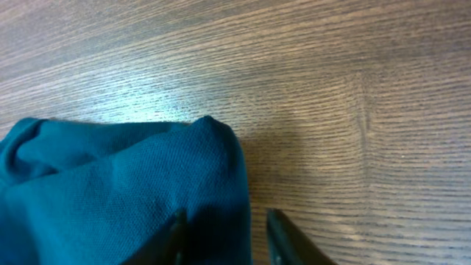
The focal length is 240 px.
Does reaching the blue fabric located at (98,179) mean moving the hand left or right? left
Is the blue fabric located at (98,179) beyond where the jaws end up after a 7.2 cm advance along their pointing direction? Reply YES or NO. NO
